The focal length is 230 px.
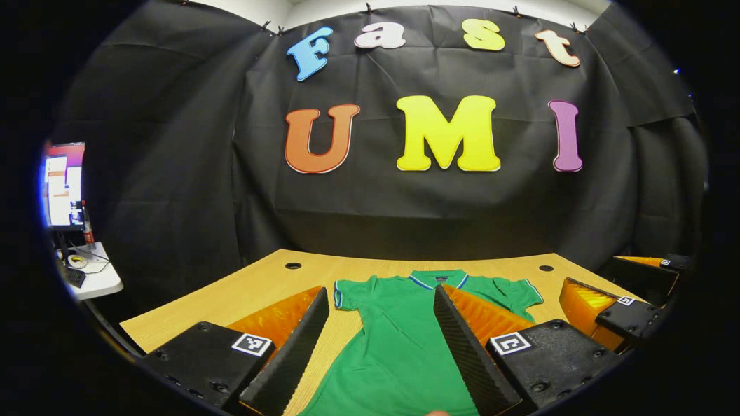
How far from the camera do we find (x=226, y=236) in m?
0.775

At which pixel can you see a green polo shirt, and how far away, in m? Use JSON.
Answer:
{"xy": [394, 354], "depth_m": 0.278}

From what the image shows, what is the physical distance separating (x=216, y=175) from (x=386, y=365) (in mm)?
897

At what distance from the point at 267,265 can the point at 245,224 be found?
30.5 centimetres

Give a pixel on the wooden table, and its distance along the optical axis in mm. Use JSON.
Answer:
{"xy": [263, 287], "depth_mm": 485}

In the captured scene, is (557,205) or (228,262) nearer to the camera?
(557,205)

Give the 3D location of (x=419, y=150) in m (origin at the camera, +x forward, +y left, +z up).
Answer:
(0.667, -0.153, 0.202)

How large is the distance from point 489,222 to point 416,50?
2.534 ft

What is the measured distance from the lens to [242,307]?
0.385m

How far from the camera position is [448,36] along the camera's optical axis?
1.982 ft

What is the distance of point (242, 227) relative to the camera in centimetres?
82.6

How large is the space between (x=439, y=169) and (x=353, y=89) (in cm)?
46.6

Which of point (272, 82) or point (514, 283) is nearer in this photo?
point (514, 283)

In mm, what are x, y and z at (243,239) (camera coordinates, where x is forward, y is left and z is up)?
(831, 534, -156)

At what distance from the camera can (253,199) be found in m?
0.814

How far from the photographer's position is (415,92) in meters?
0.659

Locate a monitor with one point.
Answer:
(66, 186)

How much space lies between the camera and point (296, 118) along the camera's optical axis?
77.2cm

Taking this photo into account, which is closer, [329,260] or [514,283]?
[514,283]

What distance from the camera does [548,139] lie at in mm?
542
